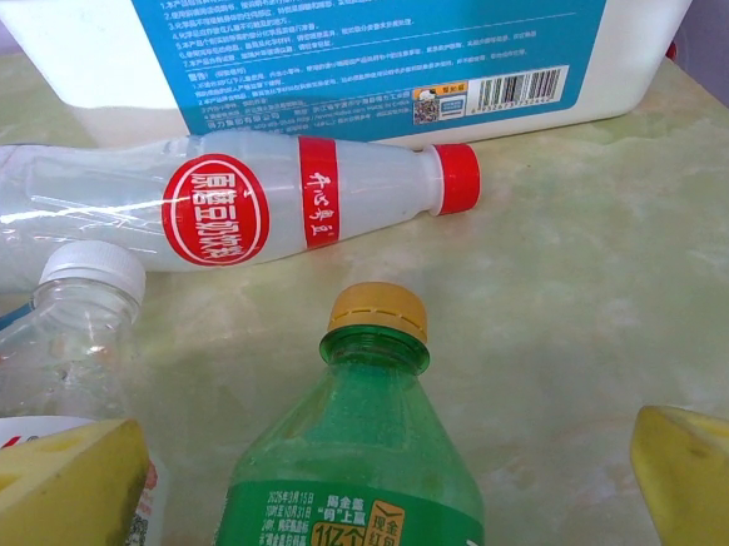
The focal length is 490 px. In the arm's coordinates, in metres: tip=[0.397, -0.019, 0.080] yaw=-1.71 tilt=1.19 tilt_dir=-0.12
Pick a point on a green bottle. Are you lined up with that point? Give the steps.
Green bottle: at (362, 467)
Going straight down, the gripper lands at: (390, 458)
Offset right in the picture ≈ -0.006 m
Offset up in the picture ≈ -0.003 m
Picture right, in the arm's axes = (cos(yaw), sin(yaw)) = (cos(-1.71), sin(-1.71)) = (-0.139, -0.990)
Picture up, in the arm's axes = (-sin(yaw), cos(yaw)) = (0.990, -0.139)
Move = offset right · picture right + offset up · picture up = -0.006 · (-0.139, -0.990) + (-0.003) · (0.990, -0.139) = (-0.002, 0.006) m
Target = tip + move = (0.397, -0.019) + (-0.002, 0.006) = (0.395, -0.013) m
Length of the move = √((-0.002)² + 0.006²) = 0.006 m
Lined up (within 0.02 m)? 0.006 < 0.02, so yes
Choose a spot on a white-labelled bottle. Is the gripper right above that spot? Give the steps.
White-labelled bottle: at (222, 198)
Going straight down, the gripper lands at: (390, 458)
Offset right in the picture ≈ -0.057 m
Offset up in the picture ≈ 0.095 m
Picture right, in the arm's axes = (cos(yaw), sin(yaw)) = (cos(-1.71), sin(-1.71)) = (-0.139, -0.990)
Picture up, in the arm's axes = (-sin(yaw), cos(yaw)) = (0.990, -0.139)
Move = offset right · picture right + offset up · picture up = -0.057 · (-0.139, -0.990) + 0.095 · (0.990, -0.139) = (0.102, 0.043) m
Target = tip + move = (0.397, -0.019) + (0.102, 0.043) = (0.499, 0.024) m
Length of the move = √(0.102² + 0.043²) = 0.111 m
Lined up (within 0.02 m)? 0.111 ≥ 0.02, so no
